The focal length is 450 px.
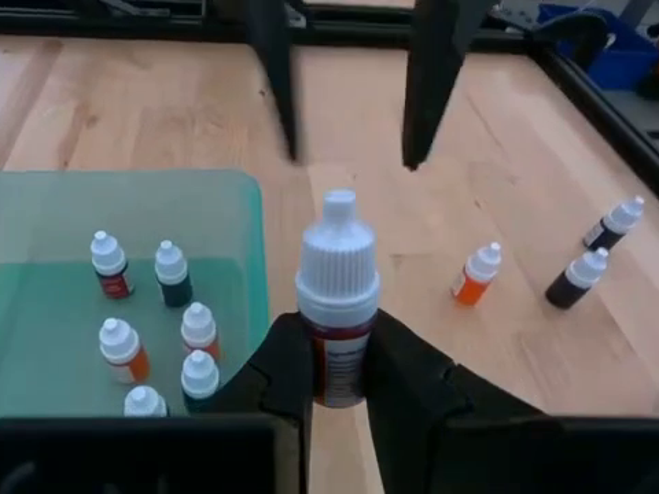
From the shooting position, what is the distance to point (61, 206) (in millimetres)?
245

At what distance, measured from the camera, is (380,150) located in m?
0.394

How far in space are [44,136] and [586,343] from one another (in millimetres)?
429

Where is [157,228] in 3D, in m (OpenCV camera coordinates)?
(-0.108, -0.012, 0.268)

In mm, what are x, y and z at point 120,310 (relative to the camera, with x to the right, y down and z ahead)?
(-126, 38, 255)

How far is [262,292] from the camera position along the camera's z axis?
27.9 centimetres

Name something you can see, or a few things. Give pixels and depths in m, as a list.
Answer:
- white cap [339, 254]: 0.086 m

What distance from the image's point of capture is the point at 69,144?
13.46 inches

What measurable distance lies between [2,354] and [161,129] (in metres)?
0.219

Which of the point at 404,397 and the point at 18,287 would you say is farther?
the point at 18,287

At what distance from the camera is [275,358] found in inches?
2.93

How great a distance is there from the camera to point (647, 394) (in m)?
0.274

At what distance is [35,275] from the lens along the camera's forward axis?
0.859ft

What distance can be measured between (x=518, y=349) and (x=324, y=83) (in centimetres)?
31.4

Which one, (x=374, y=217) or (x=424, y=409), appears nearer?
(x=424, y=409)

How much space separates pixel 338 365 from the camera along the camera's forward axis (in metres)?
0.096

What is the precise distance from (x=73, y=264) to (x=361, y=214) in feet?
0.668

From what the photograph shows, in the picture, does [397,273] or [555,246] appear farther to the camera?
[555,246]
